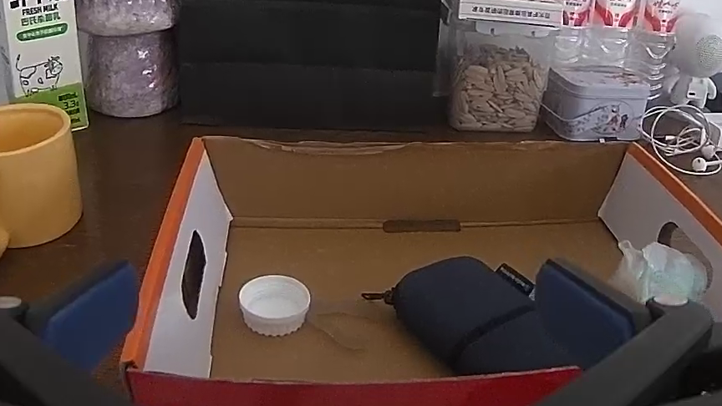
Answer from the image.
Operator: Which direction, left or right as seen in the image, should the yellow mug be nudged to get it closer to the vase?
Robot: right
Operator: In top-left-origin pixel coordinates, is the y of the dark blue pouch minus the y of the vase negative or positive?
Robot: positive
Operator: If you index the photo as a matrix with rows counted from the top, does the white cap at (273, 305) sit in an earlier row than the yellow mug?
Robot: no
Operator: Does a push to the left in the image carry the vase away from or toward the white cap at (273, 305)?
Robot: away from
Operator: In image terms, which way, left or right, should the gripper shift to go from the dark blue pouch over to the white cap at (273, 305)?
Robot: left
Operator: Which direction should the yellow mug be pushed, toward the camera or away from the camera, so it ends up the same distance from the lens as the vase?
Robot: away from the camera
